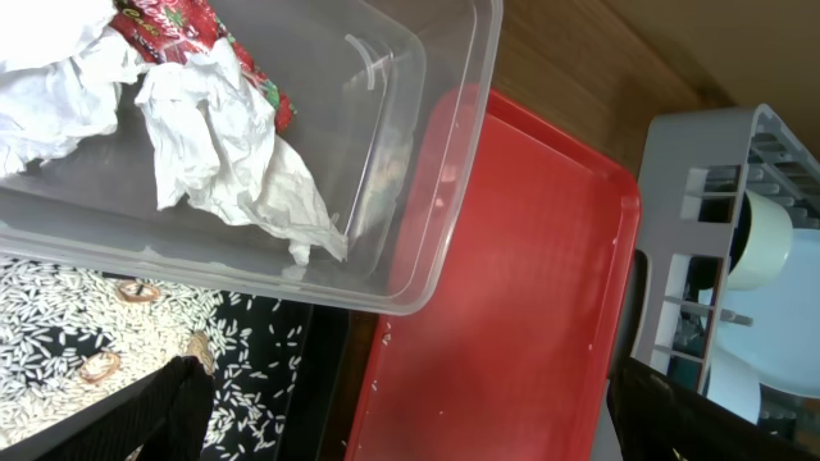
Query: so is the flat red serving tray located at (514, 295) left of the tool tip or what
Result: Nope
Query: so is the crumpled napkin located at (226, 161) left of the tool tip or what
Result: Yep
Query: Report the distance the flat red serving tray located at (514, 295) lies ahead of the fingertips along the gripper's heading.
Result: About 25.0 centimetres, forward only.
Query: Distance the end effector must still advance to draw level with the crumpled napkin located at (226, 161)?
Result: 14.0 centimetres in the pointing direction.
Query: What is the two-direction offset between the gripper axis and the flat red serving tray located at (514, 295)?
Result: Move the gripper 9.6 centimetres right and 15.0 centimetres down.
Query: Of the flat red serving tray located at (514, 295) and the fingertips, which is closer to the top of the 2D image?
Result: The flat red serving tray located at (514, 295) is closer to the top edge than the fingertips.
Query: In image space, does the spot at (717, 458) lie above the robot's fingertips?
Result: Nope.
